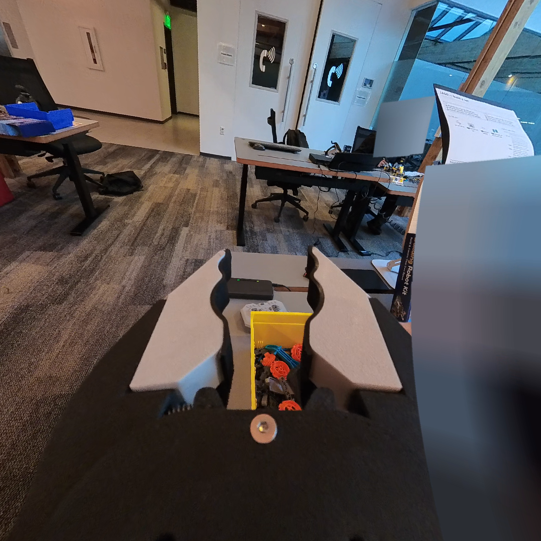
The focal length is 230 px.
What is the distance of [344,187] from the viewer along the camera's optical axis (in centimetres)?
180.2

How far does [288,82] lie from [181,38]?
2.964m

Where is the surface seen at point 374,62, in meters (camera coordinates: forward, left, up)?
(3.702, -1.689, 3.394)

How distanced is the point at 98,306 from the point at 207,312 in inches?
62.39

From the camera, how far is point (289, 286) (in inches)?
25.22

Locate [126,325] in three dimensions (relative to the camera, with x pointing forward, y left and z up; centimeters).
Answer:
(125.8, 79.6, -30.4)

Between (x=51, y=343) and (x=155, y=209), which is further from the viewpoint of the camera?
(x=155, y=209)

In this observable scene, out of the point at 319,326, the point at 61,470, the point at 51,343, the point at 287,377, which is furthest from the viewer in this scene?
the point at 51,343

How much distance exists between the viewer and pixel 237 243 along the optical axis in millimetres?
2043

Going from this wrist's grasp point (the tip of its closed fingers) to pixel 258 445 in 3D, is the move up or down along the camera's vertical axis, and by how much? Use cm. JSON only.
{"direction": "down", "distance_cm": 5.1}

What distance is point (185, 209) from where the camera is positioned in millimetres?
2433

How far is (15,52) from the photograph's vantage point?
4.523 metres

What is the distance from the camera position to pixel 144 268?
163.4cm

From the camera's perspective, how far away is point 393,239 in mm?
2714

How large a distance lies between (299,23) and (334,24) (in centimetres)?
52.3

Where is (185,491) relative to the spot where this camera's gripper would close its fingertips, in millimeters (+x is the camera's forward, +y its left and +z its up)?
(-111, 15, -55)

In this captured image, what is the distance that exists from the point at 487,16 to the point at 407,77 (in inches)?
41.47

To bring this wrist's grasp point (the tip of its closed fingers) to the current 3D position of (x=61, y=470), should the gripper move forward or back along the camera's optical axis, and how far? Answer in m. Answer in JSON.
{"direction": "back", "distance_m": 0.105}

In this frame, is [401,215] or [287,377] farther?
[401,215]

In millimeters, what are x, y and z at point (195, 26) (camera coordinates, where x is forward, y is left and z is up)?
(4512, 1482, 4848)

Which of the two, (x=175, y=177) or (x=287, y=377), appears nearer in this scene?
(x=287, y=377)

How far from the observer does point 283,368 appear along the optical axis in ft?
1.397

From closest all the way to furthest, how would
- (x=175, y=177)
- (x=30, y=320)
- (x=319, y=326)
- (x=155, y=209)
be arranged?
(x=319, y=326)
(x=30, y=320)
(x=155, y=209)
(x=175, y=177)

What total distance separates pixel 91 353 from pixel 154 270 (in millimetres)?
659

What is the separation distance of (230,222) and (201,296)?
7.793 feet

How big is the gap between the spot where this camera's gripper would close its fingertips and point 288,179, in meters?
1.683

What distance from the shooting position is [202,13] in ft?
10.219
